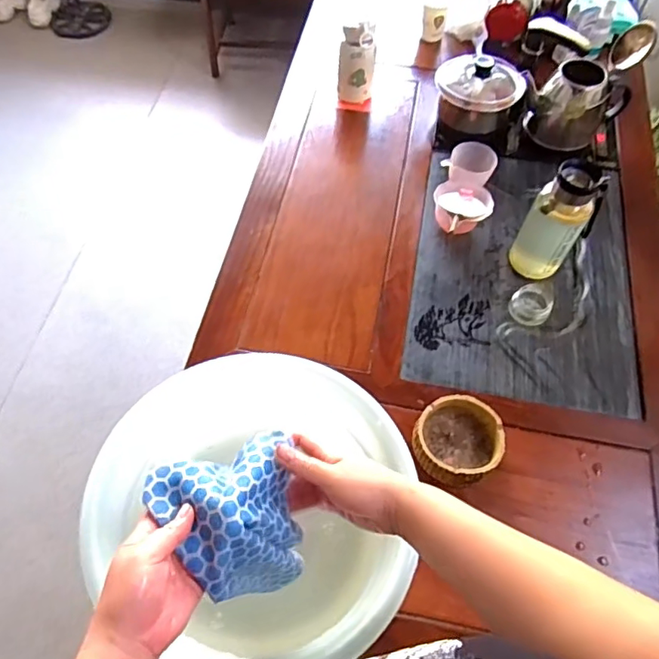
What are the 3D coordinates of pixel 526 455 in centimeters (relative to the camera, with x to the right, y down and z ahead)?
(27.4, 17.7, 74.7)

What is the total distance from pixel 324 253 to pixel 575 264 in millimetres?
439

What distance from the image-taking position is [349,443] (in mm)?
673

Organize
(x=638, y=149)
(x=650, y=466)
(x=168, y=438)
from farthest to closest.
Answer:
(x=638, y=149) > (x=650, y=466) > (x=168, y=438)

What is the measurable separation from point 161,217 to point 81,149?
0.494m

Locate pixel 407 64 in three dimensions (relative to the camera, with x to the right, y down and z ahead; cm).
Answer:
(18.6, -63.9, 135.0)

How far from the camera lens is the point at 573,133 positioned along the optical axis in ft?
3.542

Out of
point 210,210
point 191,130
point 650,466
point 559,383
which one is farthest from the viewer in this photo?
point 191,130

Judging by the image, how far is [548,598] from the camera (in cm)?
38.6

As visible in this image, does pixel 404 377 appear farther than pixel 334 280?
No

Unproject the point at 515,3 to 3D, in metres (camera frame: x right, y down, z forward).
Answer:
(0.386, -0.678, 1.183)

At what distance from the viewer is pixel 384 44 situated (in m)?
1.351

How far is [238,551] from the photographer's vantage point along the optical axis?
451 mm

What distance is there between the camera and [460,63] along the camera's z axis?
41.65 inches

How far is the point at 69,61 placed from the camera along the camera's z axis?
2.298 metres

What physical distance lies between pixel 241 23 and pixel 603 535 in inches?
92.50

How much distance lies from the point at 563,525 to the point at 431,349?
316mm

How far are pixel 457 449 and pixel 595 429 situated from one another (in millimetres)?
203

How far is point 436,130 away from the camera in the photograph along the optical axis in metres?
1.130

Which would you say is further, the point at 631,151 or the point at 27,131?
the point at 27,131

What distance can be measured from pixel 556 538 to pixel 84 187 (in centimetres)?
190.6

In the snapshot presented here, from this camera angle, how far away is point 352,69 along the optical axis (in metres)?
1.107

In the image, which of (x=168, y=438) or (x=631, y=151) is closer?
(x=168, y=438)
